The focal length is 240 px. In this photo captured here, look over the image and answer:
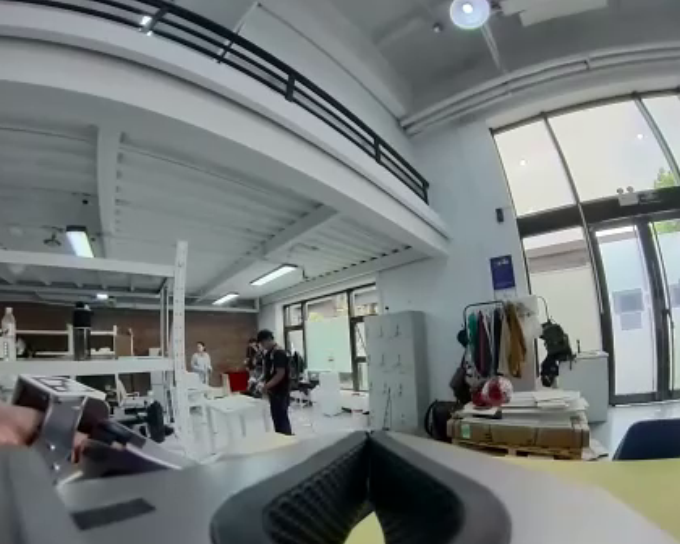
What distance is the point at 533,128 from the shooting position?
117.16 inches

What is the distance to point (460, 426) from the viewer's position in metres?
1.79

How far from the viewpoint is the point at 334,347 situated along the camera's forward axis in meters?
5.20

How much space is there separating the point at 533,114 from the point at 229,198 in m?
4.45

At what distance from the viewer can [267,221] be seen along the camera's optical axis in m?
2.89

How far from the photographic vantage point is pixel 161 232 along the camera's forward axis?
2780mm

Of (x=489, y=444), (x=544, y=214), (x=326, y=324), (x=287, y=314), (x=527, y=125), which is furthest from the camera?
(x=287, y=314)

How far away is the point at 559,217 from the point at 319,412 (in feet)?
17.15

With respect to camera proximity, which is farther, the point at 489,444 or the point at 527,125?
the point at 527,125

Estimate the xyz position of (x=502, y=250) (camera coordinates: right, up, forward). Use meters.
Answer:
(2.130, 0.357, 2.857)

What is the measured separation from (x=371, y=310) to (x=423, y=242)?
6.883ft

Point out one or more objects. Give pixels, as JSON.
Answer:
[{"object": "tabletop", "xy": [635, 512]}]

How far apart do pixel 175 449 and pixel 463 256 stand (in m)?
3.64

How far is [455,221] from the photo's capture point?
11.231ft

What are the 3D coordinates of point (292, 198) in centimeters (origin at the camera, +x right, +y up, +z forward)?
(-48.4, 74.7, 249.9)

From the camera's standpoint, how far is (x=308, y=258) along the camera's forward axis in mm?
4141

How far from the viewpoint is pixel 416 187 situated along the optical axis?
364.5cm

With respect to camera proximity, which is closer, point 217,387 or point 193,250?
point 193,250
